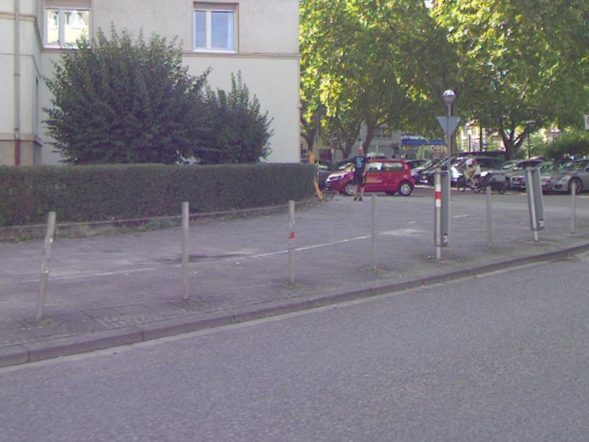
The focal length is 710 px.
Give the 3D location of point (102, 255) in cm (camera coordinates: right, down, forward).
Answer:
(-252, 45, 911)

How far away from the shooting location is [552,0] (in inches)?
1113

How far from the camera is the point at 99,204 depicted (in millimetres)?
12293

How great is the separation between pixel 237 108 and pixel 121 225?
304 inches

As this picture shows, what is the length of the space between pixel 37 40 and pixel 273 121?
851 centimetres

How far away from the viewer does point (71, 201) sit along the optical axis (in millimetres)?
11852

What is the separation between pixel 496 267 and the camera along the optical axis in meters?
9.70

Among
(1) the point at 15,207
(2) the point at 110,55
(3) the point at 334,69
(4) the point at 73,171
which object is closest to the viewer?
(1) the point at 15,207

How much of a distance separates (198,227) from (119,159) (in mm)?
1926

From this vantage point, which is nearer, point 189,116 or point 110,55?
point 110,55

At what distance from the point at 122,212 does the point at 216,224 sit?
1.73 meters

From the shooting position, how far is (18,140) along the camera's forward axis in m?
17.3

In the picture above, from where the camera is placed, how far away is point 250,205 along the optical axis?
15685 mm

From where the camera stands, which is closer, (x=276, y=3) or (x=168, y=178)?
(x=168, y=178)

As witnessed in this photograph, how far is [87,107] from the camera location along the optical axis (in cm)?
1461

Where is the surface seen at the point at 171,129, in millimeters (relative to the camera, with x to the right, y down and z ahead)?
(-2665, -1900, 15076)

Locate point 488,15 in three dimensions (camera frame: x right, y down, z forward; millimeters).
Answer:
(7613, -7835, 28646)

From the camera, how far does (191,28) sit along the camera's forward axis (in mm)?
23994

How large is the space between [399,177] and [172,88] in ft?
54.2

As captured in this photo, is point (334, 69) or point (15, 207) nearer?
point (15, 207)

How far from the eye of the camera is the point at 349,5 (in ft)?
151

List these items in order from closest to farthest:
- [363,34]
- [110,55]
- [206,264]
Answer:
[206,264], [110,55], [363,34]

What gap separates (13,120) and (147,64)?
4.24m
